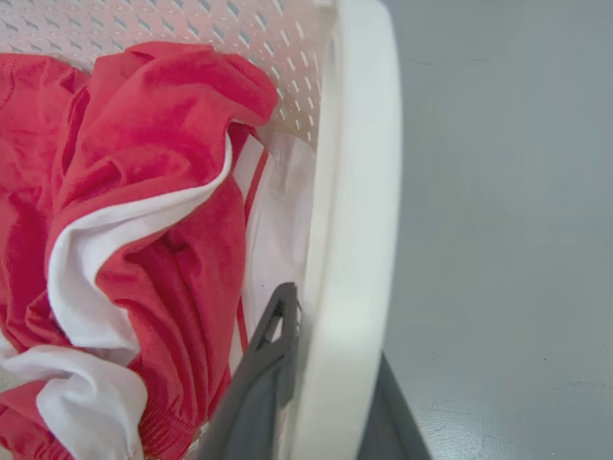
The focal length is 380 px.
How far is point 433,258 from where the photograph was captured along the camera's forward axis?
25.9 centimetres

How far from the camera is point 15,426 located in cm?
14.5

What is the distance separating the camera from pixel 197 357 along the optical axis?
151 millimetres

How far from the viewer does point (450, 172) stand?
265 millimetres

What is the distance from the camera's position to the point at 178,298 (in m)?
0.154

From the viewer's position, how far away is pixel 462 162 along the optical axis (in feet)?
0.871
